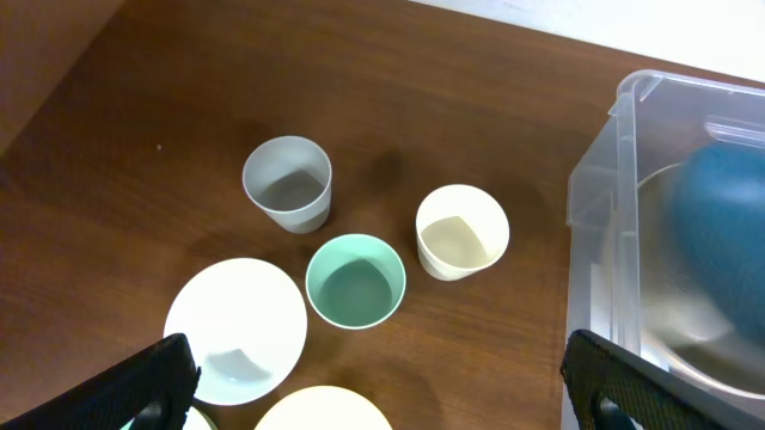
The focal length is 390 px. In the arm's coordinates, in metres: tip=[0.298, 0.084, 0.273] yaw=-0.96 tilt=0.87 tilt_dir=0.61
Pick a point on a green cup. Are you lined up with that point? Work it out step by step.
Green cup: pixel (356, 275)
Spot straight below the gripper: (379, 376)
Error right in the picture ~ -0.023 m
Error up in the picture ~ 0.092 m
Picture right, in the arm's axes = (cos(yaw), sin(yaw)) = (cos(-0.96), sin(-0.96)) = (0.574, -0.819)
Picture up, in the arm's axes = (-sin(yaw), cos(yaw)) = (0.819, 0.574)
Move = error right * picture right + error up * picture up = -0.023 * (0.574, -0.819) + 0.092 * (0.819, 0.574) = (0.062, 0.072) m
Target = tip + move = (0.298, 0.084) + (0.062, 0.072) = (0.360, 0.156) m
Length of the move = sqrt(0.062**2 + 0.072**2) = 0.095 m
Lined up (within 0.02 m)? 0.095 >= 0.02, so no
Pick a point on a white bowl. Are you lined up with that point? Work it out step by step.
White bowl: pixel (237, 311)
Spot straight below the gripper: (379, 376)
Error right in the picture ~ -0.137 m
Error up in the picture ~ 0.057 m
Picture right, in the arm's axes = (cos(yaw), sin(yaw)) = (cos(-0.96), sin(-0.96)) = (0.574, -0.819)
Picture up, in the arm's axes = (-sin(yaw), cos(yaw)) = (0.819, 0.574)
Move = error right * picture right + error up * picture up = -0.137 * (0.574, -0.819) + 0.057 * (0.819, 0.574) = (-0.032, 0.145) m
Target = tip + move = (0.298, 0.084) + (-0.032, 0.145) = (0.266, 0.229) m
Length of the move = sqrt((-0.032)**2 + 0.145**2) = 0.148 m
Lined up (within 0.02 m)? 0.148 >= 0.02, so no
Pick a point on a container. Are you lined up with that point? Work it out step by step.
Container: pixel (675, 112)
Spot straight below the gripper: (379, 376)
Error right in the picture ~ 0.256 m
Error up in the picture ~ 0.212 m
Picture right, in the arm's axes = (cos(yaw), sin(yaw)) = (cos(-0.96), sin(-0.96)) = (0.574, -0.819)
Picture up, in the arm's axes = (-sin(yaw), cos(yaw)) = (0.819, 0.574)
Move = error right * picture right + error up * picture up = 0.256 * (0.574, -0.819) + 0.212 * (0.819, 0.574) = (0.321, -0.088) m
Target = tip + move = (0.298, 0.084) + (0.321, -0.088) = (0.619, -0.004) m
Length of the move = sqrt(0.321**2 + (-0.088)**2) = 0.333 m
Lined up (within 0.02 m)? 0.333 >= 0.02, so no
